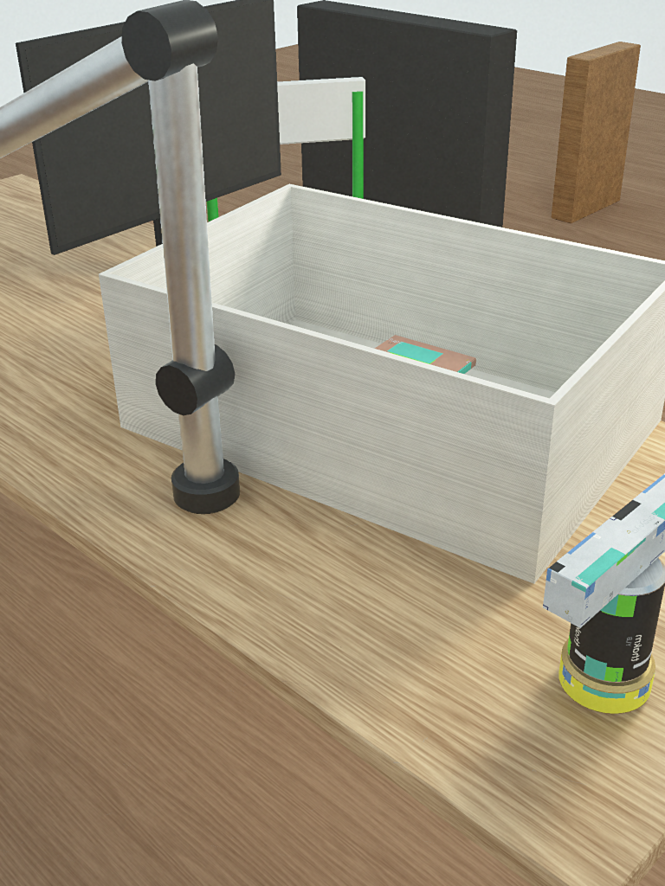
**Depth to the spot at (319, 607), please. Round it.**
It's 108 centimetres away.

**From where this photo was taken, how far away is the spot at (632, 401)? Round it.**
123 centimetres from the camera.

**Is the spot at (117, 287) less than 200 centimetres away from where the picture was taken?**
Yep.

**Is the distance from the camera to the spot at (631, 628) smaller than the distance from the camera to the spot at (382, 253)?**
Yep.

